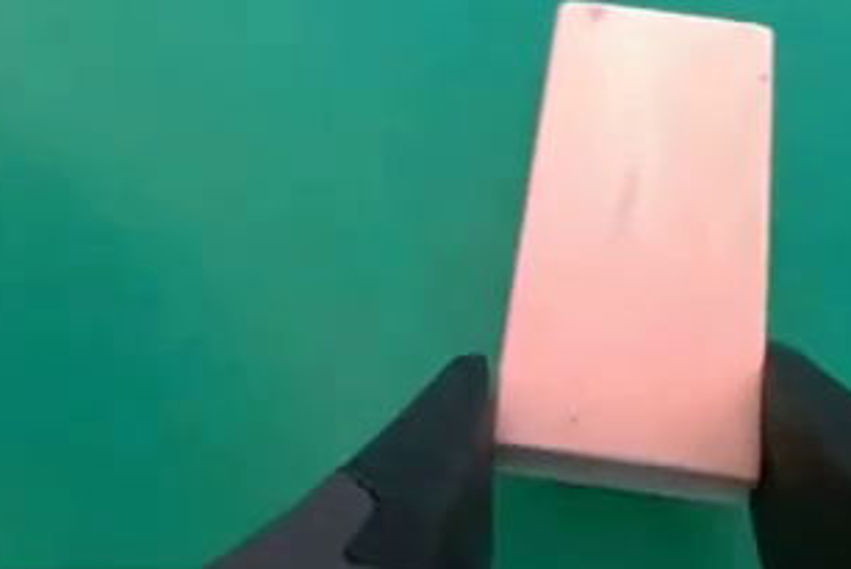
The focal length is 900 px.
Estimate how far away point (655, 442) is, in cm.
9.7
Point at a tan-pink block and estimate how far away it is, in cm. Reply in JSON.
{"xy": [633, 348], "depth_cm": 10.2}
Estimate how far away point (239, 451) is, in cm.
12.7
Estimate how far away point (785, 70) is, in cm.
15.2
